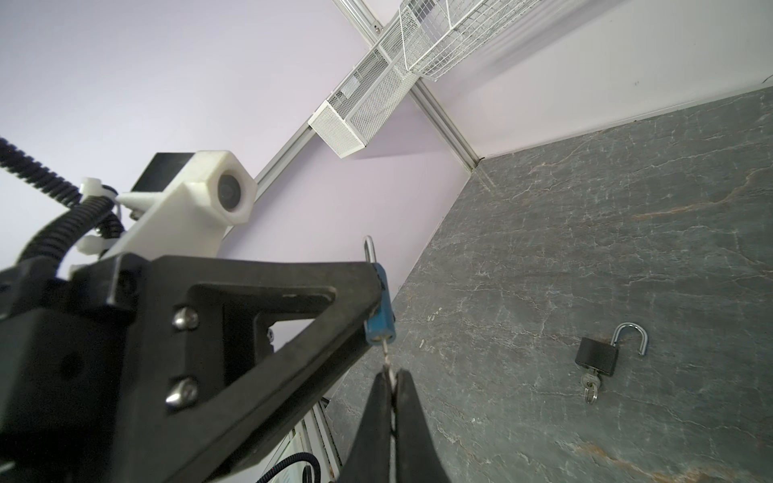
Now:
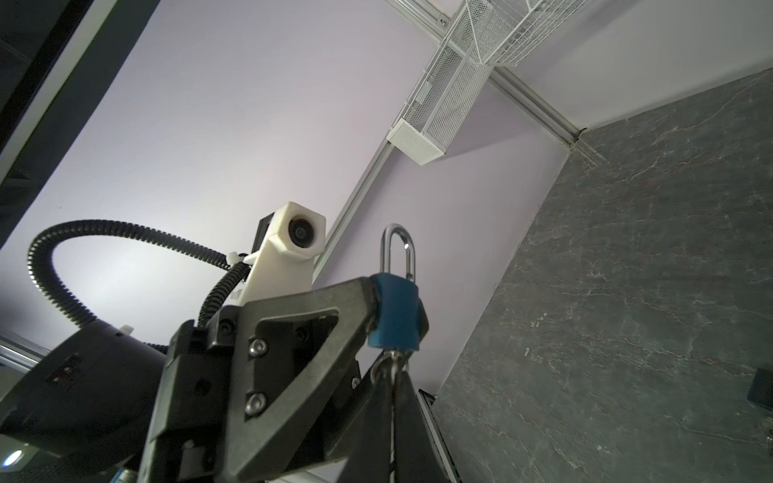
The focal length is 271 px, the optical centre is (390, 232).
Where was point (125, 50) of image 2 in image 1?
out of view
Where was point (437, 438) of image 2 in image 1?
[328, 440]
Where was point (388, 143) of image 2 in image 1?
[309, 127]
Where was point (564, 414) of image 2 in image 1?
[448, 396]
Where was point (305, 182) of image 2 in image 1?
[204, 149]
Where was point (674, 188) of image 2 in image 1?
[540, 207]
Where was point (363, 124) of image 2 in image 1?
[284, 103]
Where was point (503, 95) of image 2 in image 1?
[422, 112]
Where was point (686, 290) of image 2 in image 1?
[542, 284]
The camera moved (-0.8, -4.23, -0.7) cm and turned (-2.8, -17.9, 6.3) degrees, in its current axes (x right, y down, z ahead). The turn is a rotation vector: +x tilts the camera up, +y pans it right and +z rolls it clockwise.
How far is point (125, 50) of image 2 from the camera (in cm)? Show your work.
Match in image 1: out of view, so can't triangulate
Estimated depth: about 55.7 cm
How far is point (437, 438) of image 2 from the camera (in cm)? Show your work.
Match in image 1: (328, 440)
Lens distortion: small, but non-square pixels can throw off triangulation
Estimated depth: about 55.5 cm
